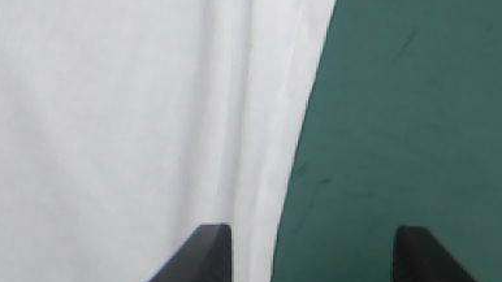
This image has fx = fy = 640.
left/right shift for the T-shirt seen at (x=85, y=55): 4.3 inches to the left
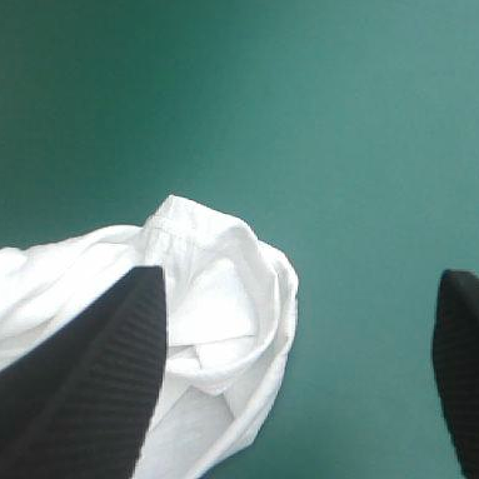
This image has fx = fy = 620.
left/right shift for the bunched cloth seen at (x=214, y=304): 1.6 inches to the left
